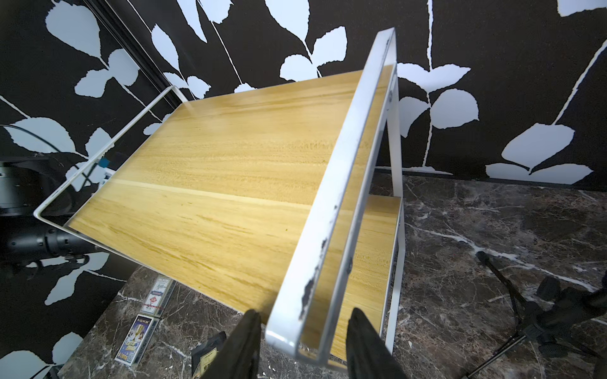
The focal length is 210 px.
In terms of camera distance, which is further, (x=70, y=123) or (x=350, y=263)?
(x=70, y=123)

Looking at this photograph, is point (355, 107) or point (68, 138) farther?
point (68, 138)

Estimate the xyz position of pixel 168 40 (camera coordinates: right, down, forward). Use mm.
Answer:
(-329, -360, 530)

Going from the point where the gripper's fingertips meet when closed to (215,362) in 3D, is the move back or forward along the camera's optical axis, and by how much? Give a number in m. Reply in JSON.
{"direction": "back", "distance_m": 0.032}

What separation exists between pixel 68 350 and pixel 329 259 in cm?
85.9

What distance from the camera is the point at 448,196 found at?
440 millimetres

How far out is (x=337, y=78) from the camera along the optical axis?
19.0cm

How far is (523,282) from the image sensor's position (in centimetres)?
32.6

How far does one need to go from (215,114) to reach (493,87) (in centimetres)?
40.9

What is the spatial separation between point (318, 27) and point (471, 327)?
1.680 feet

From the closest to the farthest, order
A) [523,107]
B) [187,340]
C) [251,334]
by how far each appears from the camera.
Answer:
[251,334] < [523,107] < [187,340]

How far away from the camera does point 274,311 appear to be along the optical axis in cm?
6.9

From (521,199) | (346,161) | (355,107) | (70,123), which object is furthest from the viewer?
(70,123)

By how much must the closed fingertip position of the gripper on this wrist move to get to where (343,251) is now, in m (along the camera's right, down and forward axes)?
(0.019, -0.026, 0.003)

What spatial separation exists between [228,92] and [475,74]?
539 millimetres

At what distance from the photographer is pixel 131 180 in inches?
8.72

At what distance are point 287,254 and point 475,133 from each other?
459 mm

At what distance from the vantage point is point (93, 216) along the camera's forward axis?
209mm

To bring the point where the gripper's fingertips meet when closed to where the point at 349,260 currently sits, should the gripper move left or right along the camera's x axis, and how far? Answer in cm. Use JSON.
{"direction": "right", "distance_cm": 2.2}

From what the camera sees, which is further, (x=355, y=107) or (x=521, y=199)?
(x=521, y=199)

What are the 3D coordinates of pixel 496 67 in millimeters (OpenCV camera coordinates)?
(282, -172, 305)

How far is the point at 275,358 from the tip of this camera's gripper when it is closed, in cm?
36.7

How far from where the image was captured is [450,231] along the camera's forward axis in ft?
1.314

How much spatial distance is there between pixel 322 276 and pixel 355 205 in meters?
0.038

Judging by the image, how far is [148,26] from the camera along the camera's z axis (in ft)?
1.713

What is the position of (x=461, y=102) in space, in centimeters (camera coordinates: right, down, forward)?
(27.7, -14.9, 36.5)

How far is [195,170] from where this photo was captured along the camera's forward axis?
0.615 feet
